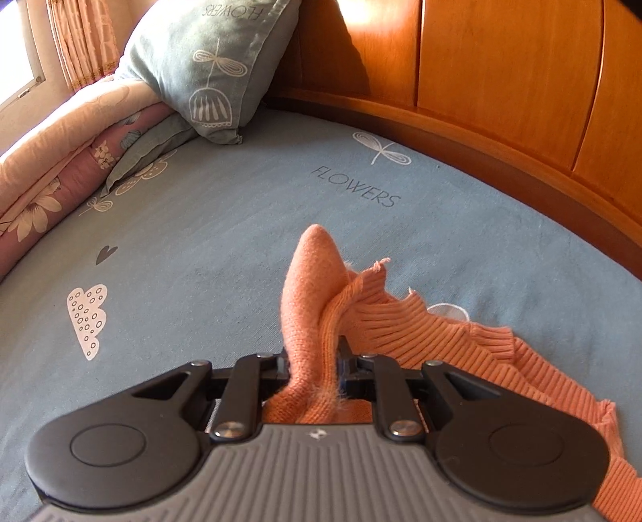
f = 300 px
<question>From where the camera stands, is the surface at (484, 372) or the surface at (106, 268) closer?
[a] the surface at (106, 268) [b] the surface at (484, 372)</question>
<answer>b</answer>
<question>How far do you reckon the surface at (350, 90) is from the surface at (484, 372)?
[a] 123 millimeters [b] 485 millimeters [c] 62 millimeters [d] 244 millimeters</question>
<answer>b</answer>
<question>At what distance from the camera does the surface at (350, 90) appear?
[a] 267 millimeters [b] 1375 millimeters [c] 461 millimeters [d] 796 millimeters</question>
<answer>c</answer>
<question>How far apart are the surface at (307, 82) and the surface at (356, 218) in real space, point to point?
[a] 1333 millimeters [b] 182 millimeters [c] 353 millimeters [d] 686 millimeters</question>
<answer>c</answer>
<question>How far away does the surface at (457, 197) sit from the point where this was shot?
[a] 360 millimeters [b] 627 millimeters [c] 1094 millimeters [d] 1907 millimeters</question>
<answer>a</answer>
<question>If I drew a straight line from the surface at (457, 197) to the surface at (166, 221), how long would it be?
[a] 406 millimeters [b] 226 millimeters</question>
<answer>a</answer>
